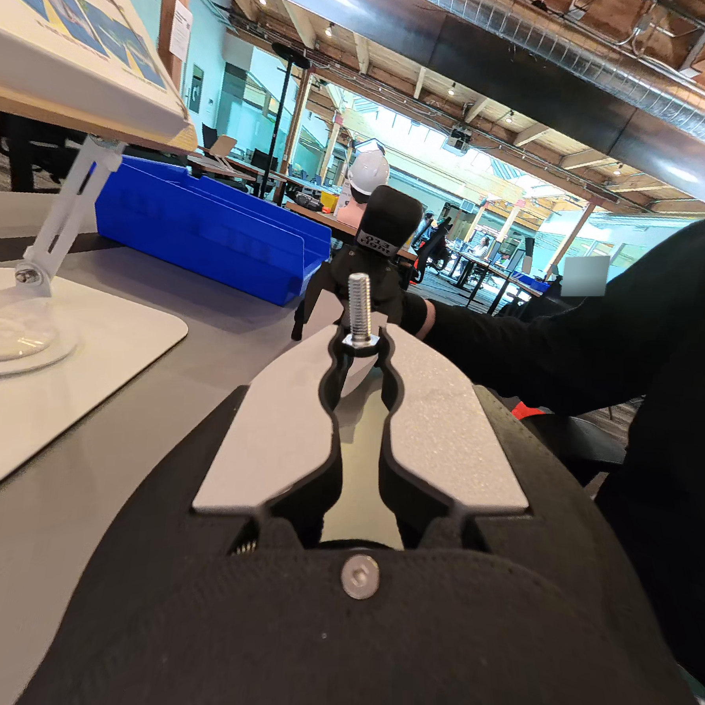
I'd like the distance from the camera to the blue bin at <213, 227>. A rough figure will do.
41 centimetres
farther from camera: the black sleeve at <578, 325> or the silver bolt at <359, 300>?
The black sleeve
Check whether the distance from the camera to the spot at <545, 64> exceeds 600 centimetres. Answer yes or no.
No
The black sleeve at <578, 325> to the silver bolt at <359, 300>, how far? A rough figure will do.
40 centimetres
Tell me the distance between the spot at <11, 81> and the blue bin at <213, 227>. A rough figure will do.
28 centimetres
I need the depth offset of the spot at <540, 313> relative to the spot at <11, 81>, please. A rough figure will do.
284 centimetres
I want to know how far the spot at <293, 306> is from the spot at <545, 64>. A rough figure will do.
431 centimetres
